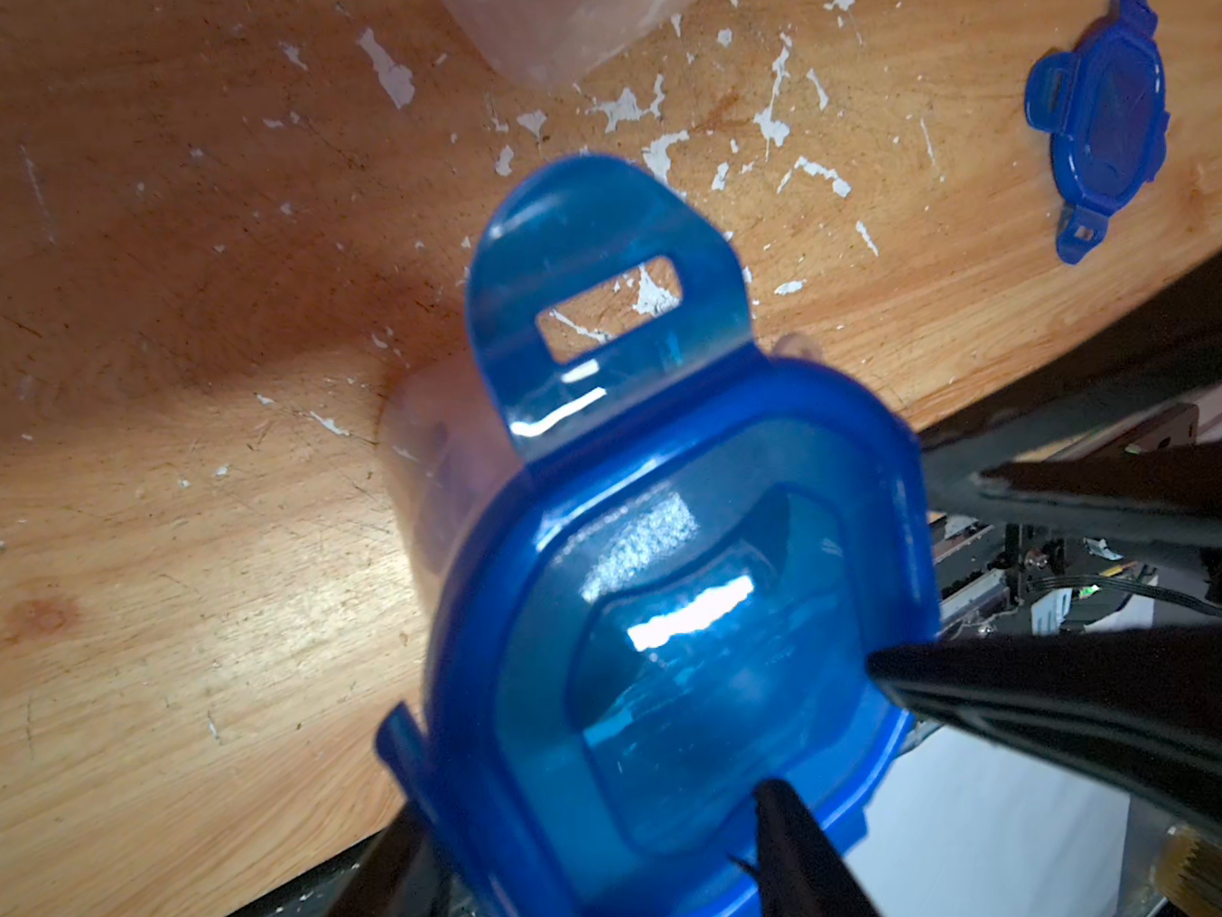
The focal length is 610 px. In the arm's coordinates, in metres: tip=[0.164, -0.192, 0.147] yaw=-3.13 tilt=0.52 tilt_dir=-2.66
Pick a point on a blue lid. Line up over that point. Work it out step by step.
Blue lid: pixel (1093, 98)
Spot straight below the gripper: (429, 537)
Gap right in the image ≈ 0.336 m
Gap up in the image ≈ 0.167 m
Image right, in the arm's axes = (cos(yaw), sin(yaw)) = (cos(-3.13), sin(-3.13)) = (-1.000, -0.012)
Image up, in the arm's axes = (-sin(yaw), cos(yaw)) = (0.012, -1.000)
Move = gap right × image right + gap up × image up = 0.336 × (-1.000, -0.012) + 0.167 × (0.012, -1.000) = (-0.334, -0.171) m
Goal = tip + move = (0.164, -0.192) + (-0.334, -0.171) = (-0.170, -0.363) m
Length of the move = √((-0.334)² + (-0.171)²) = 0.375 m
Lined up already (within 0.02 m)? 0.375 ≥ 0.02, so no
